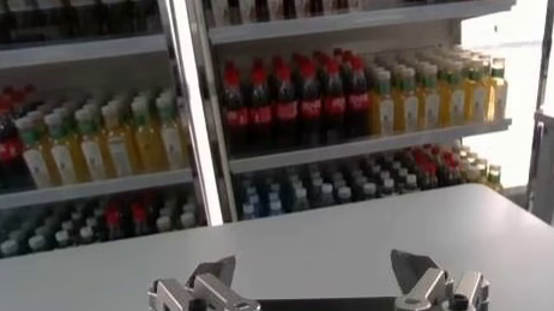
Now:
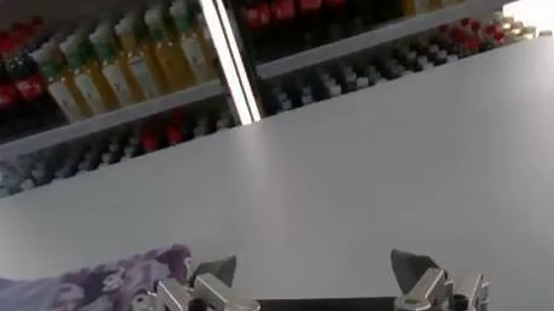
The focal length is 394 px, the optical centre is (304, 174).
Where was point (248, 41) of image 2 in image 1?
[225, 138]
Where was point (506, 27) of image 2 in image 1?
[463, 154]
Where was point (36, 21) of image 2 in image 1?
[29, 88]
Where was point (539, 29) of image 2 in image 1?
[490, 162]
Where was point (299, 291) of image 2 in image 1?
out of view
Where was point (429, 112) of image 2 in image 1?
[367, 244]
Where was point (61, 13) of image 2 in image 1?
[56, 84]
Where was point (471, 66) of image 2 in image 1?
[412, 203]
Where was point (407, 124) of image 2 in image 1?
[344, 253]
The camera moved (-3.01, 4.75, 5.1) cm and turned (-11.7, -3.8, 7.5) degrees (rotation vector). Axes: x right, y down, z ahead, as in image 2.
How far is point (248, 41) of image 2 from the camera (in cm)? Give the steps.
Match in image 1: (225, 138)
Lens distortion: small
Without the rotation = (225, 138) rotated by (11.7, 3.8, -7.5) degrees = (240, 65)
Parallax in y = 65 - 41 = 24 px
Pixels from centre = 65 - 174 = -109 px
Depth = (focal length * move down - pixels from centre * move ahead) / parallax = (394 * 4.75 - (-109) * 5.1) / 24 = (1871.5 - (-555.9)) / 24 = 2427.4 / 24 = 101.1 cm
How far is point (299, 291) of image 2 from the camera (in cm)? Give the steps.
Match in image 1: out of view, so can't triangulate
Estimated depth ~ 29.8 cm
